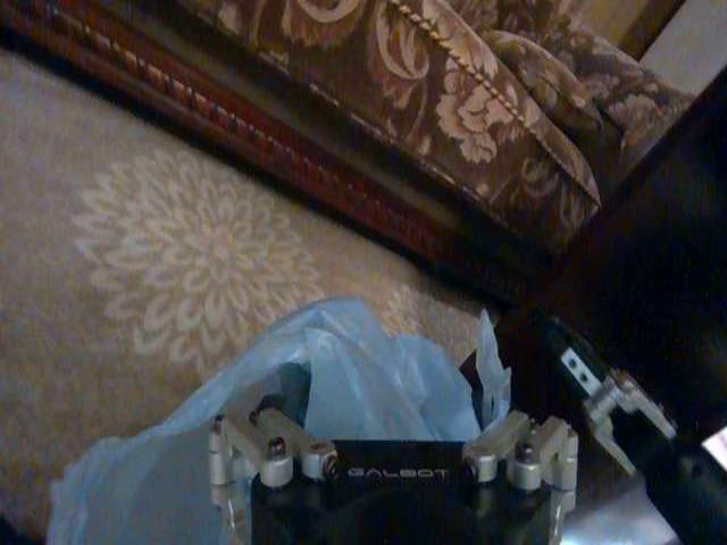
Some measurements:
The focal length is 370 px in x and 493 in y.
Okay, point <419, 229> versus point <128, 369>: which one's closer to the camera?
Should be point <128, 369>.
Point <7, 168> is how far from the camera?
Depth: 54.1 cm.
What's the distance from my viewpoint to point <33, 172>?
Roughly 56.2 cm from the viewpoint.
